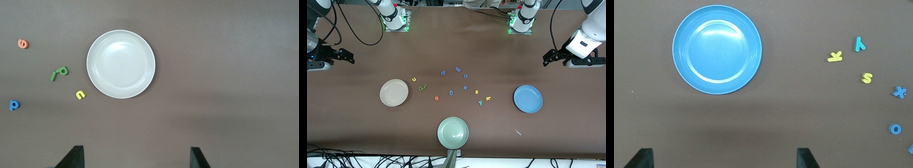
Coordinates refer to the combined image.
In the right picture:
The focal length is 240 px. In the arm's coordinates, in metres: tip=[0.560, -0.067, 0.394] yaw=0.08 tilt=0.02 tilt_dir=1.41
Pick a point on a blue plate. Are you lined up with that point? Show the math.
Blue plate: pixel (717, 48)
Where the gripper would land: (736, 76)
Gap right in the image ≈ -0.043 m
Gap up in the image ≈ 0.065 m
Image right, in the arm's axes = (cos(yaw), sin(yaw)) = (cos(0.08), sin(0.08)) = (0.997, 0.080)
Image up, in the arm's axes = (-sin(yaw), cos(yaw)) = (-0.080, 0.997)
Move = gap right × image right + gap up × image up = -0.043 × (0.997, 0.080) + 0.065 × (-0.080, 0.997) = (-0.048, 0.061) m
New position = tip + move = (0.560, -0.067) + (-0.048, 0.061) = (0.512, -0.006) m
Distance to move = √((-0.048)² + 0.061²) = 0.078 m
Lined up (within 0.02 m)? 0.078 ≥ 0.02, so no
